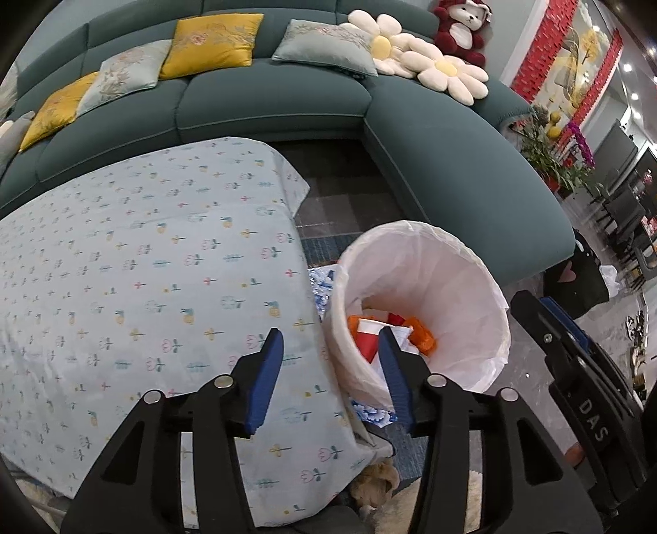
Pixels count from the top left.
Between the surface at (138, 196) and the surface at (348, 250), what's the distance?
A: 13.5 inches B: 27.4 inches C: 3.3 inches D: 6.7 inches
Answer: A
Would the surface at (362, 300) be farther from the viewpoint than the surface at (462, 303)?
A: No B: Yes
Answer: B
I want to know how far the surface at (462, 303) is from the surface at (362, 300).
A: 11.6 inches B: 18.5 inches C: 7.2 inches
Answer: C
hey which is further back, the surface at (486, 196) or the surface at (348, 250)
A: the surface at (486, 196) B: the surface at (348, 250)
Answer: A
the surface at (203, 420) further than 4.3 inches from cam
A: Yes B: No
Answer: B
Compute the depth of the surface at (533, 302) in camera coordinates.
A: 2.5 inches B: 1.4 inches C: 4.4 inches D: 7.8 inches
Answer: C
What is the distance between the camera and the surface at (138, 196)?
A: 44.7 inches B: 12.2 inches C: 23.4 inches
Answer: B
